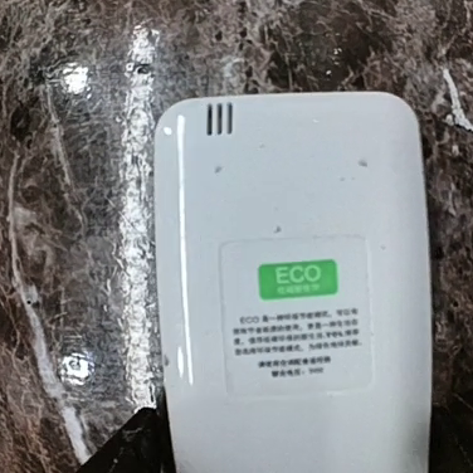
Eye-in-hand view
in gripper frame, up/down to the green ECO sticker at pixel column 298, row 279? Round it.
Move 4cm up.
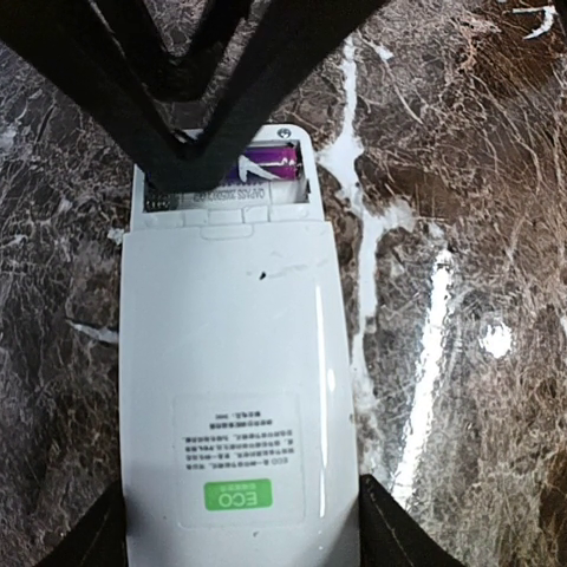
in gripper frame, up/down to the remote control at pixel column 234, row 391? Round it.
Move 3cm up.
